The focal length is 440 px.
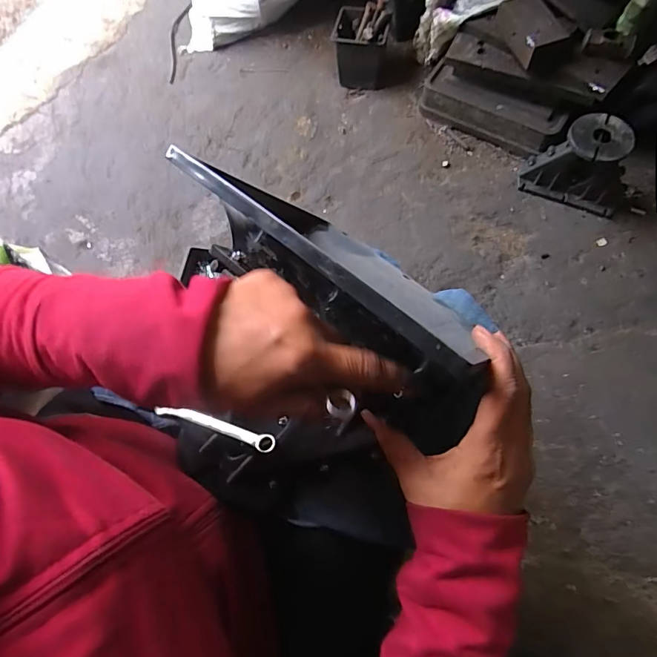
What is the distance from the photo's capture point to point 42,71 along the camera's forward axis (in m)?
1.335

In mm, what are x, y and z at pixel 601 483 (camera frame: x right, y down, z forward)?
(481, 273, 773)

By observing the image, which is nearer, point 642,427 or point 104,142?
point 642,427

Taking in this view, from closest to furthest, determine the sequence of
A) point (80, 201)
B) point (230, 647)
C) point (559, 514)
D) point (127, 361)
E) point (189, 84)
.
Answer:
point (127, 361), point (230, 647), point (559, 514), point (80, 201), point (189, 84)

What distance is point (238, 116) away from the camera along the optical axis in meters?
1.147

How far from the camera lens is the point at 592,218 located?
3.153 ft

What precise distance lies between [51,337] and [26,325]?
0.025 meters

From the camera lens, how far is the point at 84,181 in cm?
109.5

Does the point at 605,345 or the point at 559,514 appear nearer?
the point at 559,514

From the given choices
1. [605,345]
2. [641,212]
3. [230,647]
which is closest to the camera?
[230,647]

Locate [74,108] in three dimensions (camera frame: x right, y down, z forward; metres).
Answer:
(-0.698, -0.605, 1.203)

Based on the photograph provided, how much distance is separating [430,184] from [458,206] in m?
0.087

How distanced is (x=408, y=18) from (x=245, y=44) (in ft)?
1.470

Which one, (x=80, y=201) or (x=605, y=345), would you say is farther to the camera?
(x=80, y=201)

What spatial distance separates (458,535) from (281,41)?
1.368 meters

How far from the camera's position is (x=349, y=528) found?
1.215 feet

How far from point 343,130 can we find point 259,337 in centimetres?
103.0

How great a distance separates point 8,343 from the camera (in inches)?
10.34

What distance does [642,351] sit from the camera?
33.66 inches

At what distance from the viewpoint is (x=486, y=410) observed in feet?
0.857

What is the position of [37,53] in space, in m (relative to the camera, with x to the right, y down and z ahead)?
(-0.915, -0.864, 1.377)

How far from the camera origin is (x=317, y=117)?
1134 millimetres

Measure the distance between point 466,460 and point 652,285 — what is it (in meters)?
0.892
